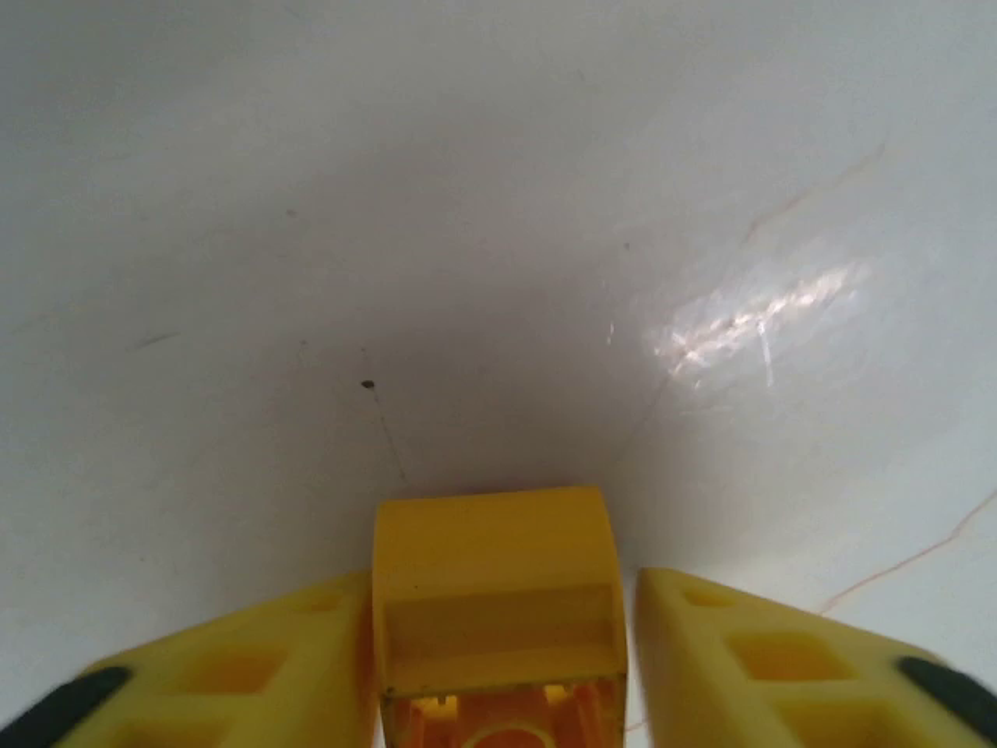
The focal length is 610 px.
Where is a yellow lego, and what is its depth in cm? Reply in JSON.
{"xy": [500, 630], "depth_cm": 7.8}
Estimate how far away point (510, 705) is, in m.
0.081
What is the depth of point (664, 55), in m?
0.075
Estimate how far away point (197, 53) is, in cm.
7.0
